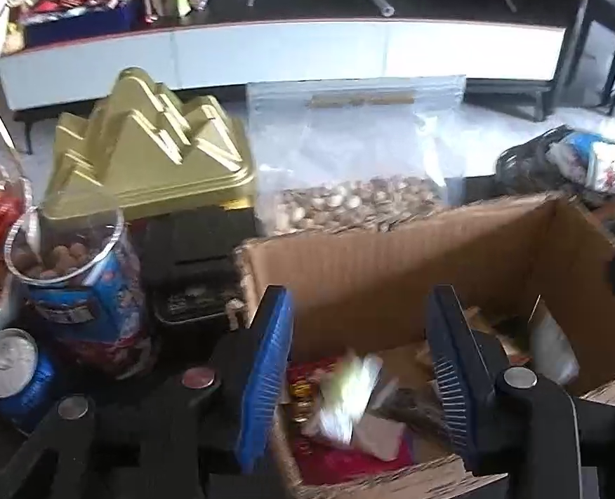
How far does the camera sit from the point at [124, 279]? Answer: 29 centimeters
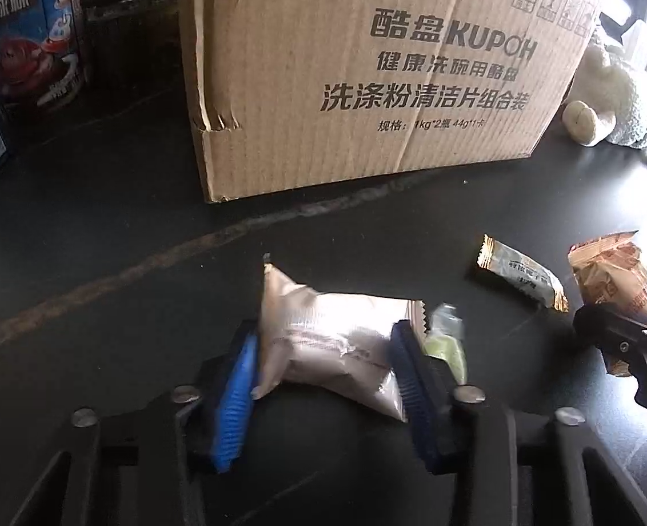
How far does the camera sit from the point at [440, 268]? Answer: 17 centimeters
